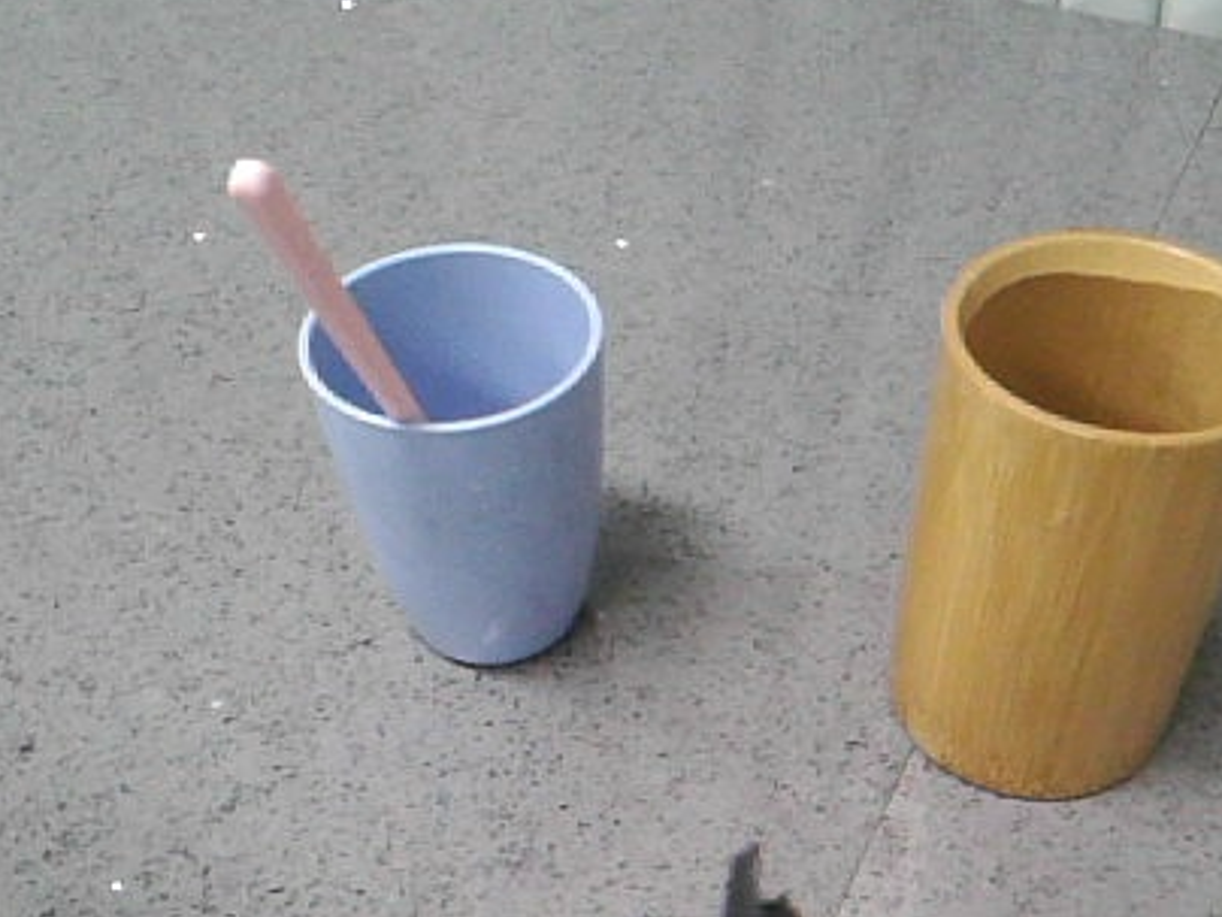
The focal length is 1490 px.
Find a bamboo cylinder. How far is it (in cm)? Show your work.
Position in the image: (1123, 376)
Endpoints: (953, 770), (1163, 244)
Apparent span = sqrt((1163 - 953)^2 + (770 - 244)^2) = 566 px
Physical span ≈ 14.8 cm
Distance from the camera = focal length * physical span / apparent span = 1490 * 14.8 / 566 = 39.0 cm
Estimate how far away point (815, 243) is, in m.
0.60
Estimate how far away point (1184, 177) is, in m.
0.63
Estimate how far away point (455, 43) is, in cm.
71.3
